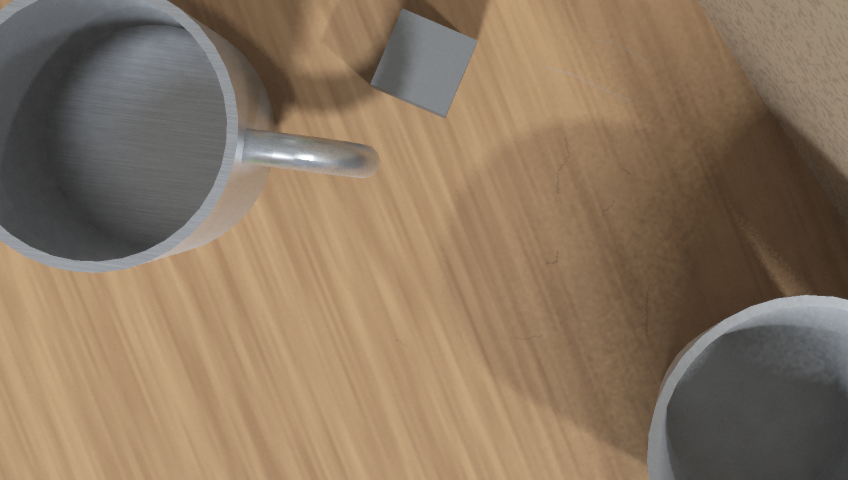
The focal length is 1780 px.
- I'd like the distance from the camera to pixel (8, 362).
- Roughly 587 mm.
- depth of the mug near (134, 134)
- 580 mm or so.
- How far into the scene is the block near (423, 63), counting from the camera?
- Estimated at 557 mm.
